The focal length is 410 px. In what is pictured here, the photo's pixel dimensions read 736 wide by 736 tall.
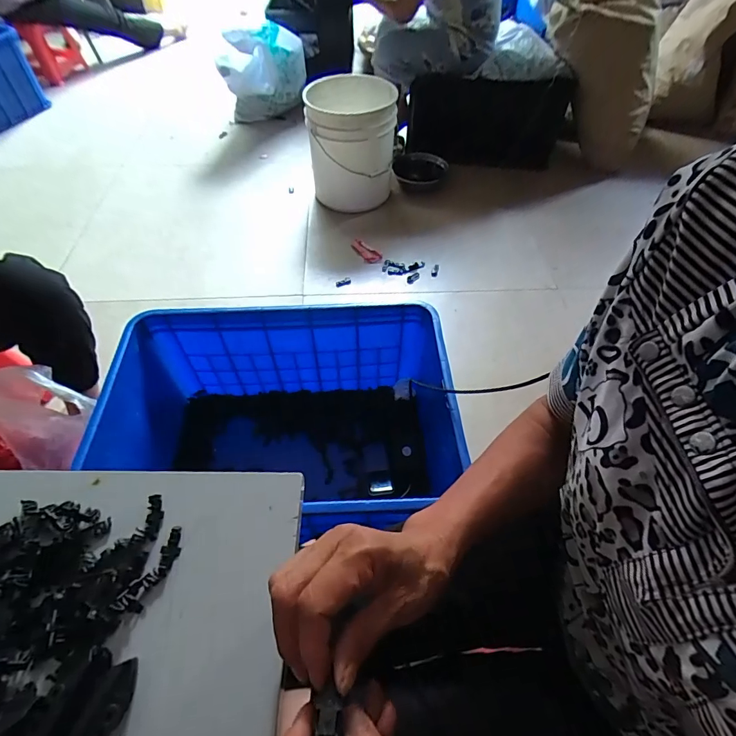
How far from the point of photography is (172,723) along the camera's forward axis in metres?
0.262

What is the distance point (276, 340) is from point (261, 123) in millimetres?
1605

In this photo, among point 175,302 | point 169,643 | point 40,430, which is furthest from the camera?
point 175,302

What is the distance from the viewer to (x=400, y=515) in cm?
58.7

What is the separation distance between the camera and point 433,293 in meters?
1.304

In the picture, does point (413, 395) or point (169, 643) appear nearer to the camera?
point (169, 643)

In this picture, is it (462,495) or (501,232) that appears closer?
(462,495)

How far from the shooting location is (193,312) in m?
0.818

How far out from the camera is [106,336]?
4.156 ft

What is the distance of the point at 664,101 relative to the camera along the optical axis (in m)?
1.735

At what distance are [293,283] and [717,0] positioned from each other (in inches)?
73.83

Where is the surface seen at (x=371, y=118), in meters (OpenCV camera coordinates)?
(0.011, -0.763, 1.261)

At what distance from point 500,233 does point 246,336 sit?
1.028m

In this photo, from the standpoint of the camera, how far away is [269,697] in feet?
0.900

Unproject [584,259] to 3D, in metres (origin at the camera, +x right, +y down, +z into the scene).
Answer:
(0.718, -0.360, 1.370)

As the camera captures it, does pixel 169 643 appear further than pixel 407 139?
No

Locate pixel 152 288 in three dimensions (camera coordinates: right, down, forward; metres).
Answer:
(-0.769, -0.283, 1.471)

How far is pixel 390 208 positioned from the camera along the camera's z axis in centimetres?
155.2

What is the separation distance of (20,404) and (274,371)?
0.463 m

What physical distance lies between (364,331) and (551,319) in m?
0.673

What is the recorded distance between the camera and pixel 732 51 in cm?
166.2

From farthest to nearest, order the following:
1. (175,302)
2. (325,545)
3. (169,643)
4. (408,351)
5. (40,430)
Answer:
(175,302)
(408,351)
(40,430)
(169,643)
(325,545)

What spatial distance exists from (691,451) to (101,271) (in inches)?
64.32
